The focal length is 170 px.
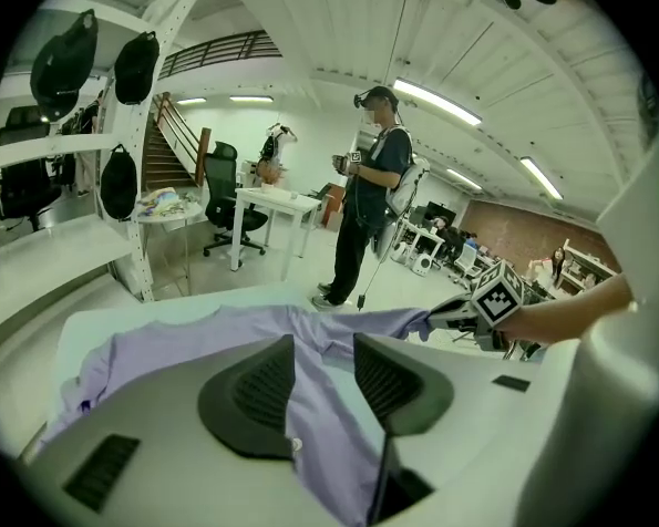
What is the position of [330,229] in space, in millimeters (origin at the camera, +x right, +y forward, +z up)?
(28, 3691, 763)

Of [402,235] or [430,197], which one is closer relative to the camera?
[402,235]

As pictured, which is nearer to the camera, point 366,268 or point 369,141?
point 366,268

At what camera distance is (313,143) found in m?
3.34

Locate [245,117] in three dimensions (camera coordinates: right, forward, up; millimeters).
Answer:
(-2022, 2920, 3556)

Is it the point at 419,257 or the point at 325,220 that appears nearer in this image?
the point at 419,257

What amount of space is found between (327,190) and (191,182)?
3.04 metres

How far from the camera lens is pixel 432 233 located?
3.18 metres

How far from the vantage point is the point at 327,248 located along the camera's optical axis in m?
2.69

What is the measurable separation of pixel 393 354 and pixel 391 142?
3.626 ft

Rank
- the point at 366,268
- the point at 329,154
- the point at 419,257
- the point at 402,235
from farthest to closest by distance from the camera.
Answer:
the point at 402,235 → the point at 329,154 → the point at 419,257 → the point at 366,268

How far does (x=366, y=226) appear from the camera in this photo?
1101mm

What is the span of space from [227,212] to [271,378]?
1.68 metres

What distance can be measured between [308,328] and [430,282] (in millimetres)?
3096

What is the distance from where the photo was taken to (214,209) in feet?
4.37

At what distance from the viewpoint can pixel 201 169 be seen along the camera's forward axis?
105.68 inches

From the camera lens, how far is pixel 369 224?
42.65 inches

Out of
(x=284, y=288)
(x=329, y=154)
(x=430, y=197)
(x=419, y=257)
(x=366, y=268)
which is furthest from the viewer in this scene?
(x=430, y=197)

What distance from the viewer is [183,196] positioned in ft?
2.35

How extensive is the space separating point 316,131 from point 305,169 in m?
0.98

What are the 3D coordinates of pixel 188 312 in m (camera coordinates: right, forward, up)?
(-0.314, 0.297, -0.116)

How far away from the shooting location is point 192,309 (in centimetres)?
30.7

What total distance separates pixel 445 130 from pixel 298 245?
138.95 inches
